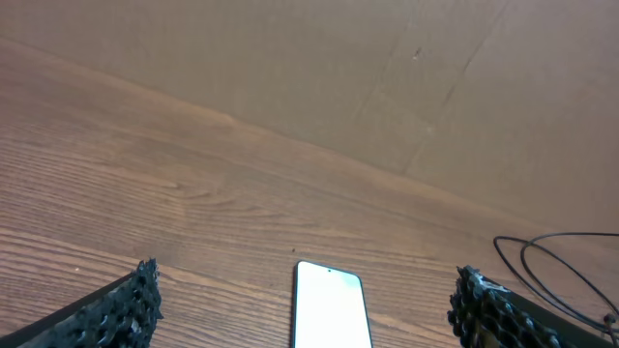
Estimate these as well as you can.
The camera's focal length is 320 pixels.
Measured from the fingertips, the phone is 21.7 cm away.
